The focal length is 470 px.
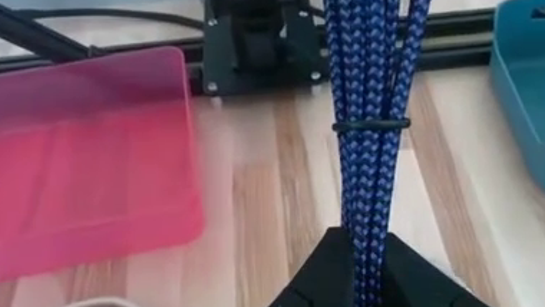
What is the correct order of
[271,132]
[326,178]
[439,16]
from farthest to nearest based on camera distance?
1. [439,16]
2. [271,132]
3. [326,178]

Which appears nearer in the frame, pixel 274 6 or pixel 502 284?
pixel 502 284

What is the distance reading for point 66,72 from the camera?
0.483 meters

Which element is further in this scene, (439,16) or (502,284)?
(439,16)

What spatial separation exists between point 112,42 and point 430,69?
379 millimetres

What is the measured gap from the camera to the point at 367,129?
0.298 feet

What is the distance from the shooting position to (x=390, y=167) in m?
0.091

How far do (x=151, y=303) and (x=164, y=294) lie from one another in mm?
12

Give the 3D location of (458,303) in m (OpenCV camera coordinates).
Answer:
(0.028, 0.023, 0.067)

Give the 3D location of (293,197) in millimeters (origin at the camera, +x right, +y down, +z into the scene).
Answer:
(20, 40, 432)

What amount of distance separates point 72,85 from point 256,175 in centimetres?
20.9

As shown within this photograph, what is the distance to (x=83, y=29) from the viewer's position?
0.607 meters

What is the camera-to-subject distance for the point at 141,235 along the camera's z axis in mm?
386

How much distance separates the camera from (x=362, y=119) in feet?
0.300

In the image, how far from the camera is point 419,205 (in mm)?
412

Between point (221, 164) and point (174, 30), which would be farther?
point (174, 30)

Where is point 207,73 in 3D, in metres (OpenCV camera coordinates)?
(-0.068, -0.084, 0.510)

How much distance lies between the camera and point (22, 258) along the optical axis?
38.3cm

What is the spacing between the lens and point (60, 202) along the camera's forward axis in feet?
1.469

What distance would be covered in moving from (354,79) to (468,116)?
424 millimetres

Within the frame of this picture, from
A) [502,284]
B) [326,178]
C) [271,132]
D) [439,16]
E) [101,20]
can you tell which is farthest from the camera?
[101,20]

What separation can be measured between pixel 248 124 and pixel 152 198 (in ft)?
0.408

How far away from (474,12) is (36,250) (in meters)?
0.518
